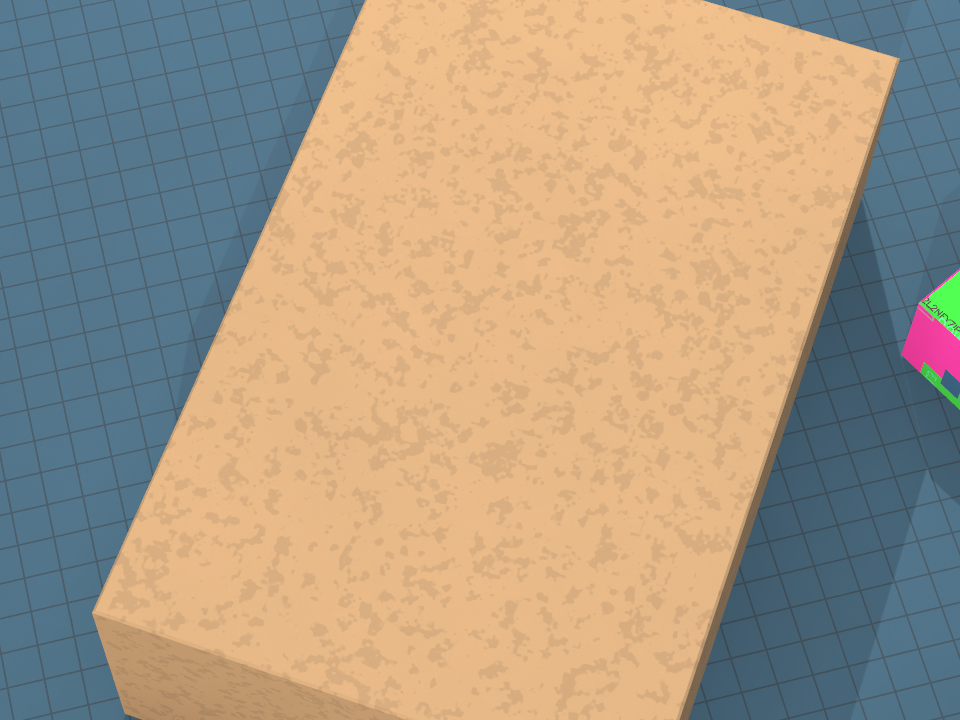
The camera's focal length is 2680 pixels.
How far is the surface at (234,347) to the surface at (772,533) (cm)? Tell me briefly.
=> approx 18.2 centimeters
How far is the surface at (867,298) located from the surface at (640,474) (cm)? Tell me briefly.
=> I get 15.4 centimeters.
Give the 3D distance separating the surface at (745,344) and the surface at (483,13). Use cm. Tell me briefly.
=> approx 13.4 centimeters
Estimate depth: the surface at (772,533). Use cm. Tell me briefly.
=> Close to 82.5 centimeters.
More than 160 centimeters between the camera and the surface at (745,344)?
=> nope
What's the distance to the surface at (640,474) from the camera position (cm)? Tell me briefly.
=> About 74.1 centimeters from the camera.
Looking at this photo, would you say the surface at (683,512) is nearer to the camera than the surface at (867,298)?
=> yep
